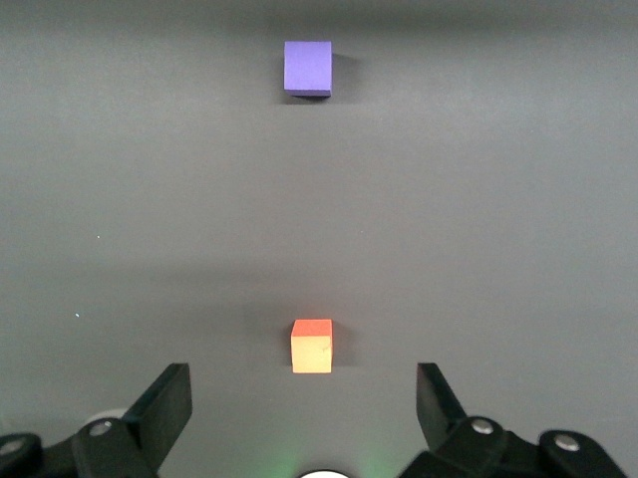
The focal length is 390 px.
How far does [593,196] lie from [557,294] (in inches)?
6.23

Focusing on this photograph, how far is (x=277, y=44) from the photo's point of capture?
0.55 m

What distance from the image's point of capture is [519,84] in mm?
542

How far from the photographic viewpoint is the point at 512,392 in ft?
2.12

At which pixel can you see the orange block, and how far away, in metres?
[312,350], 0.584 metres

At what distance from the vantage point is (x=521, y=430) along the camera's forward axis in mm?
662

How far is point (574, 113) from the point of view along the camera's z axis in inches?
21.51

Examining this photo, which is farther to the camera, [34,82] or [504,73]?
[34,82]

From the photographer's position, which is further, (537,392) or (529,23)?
(537,392)

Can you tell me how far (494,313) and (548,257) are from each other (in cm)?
11.9

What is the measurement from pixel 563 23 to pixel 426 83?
19.7cm

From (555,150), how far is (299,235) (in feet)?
1.31

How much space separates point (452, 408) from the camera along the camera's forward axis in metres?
0.12

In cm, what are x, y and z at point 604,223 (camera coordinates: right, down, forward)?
(42.8, -2.6, 57.8)

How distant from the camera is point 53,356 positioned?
2.217 feet

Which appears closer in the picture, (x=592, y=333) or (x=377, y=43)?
(x=377, y=43)

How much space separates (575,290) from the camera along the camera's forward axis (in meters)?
0.60

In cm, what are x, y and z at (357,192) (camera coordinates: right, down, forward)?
(5.4, -7.3, 58.7)

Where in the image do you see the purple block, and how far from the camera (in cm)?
(306,69), 50.2 cm
